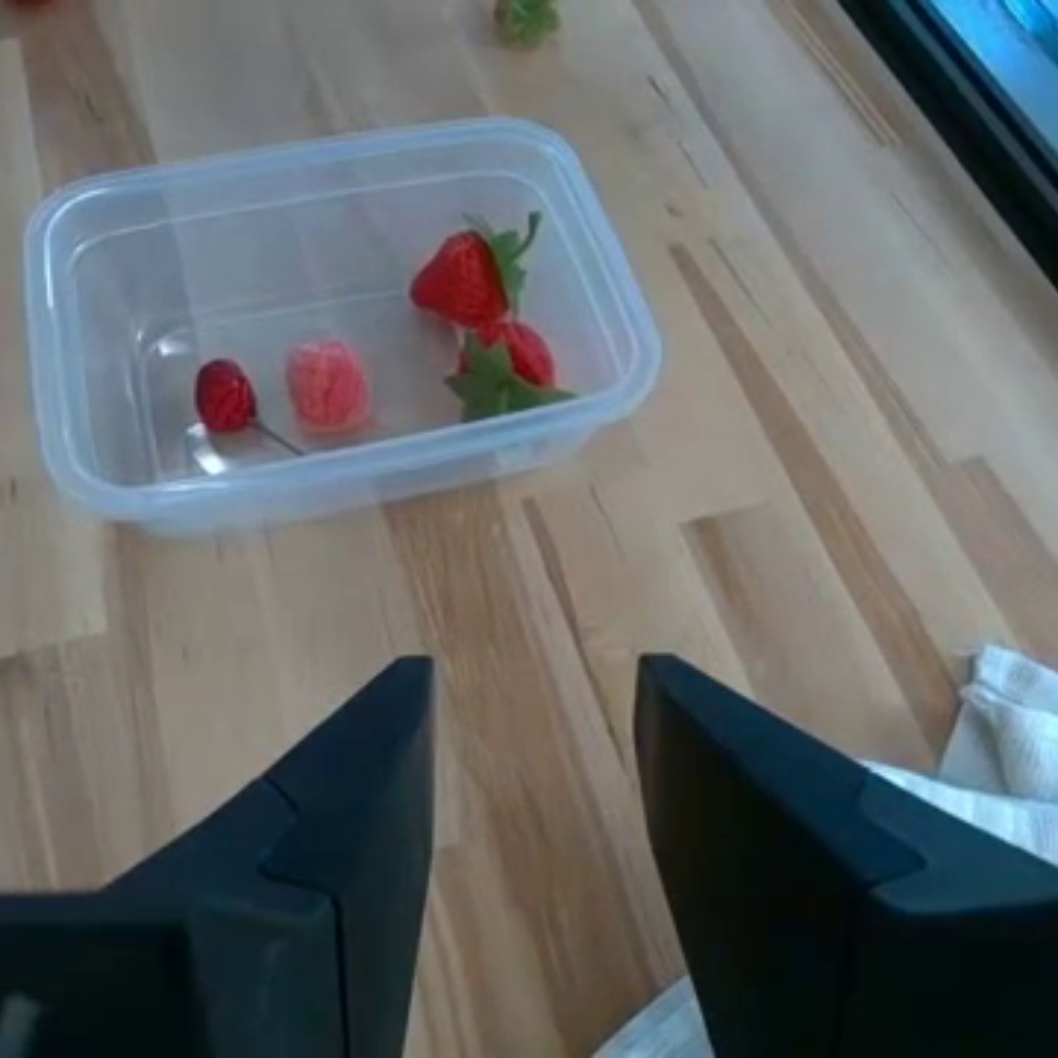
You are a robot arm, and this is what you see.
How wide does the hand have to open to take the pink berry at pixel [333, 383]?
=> Just about 2.6 centimetres.
